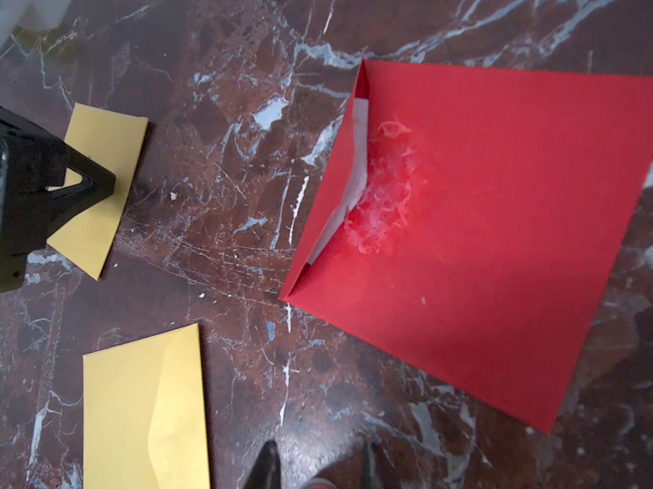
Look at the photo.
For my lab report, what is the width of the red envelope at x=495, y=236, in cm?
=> 10.9cm.
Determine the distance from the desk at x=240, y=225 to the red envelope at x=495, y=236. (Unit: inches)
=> 4.8in.
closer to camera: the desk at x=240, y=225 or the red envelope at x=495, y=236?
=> The red envelope.
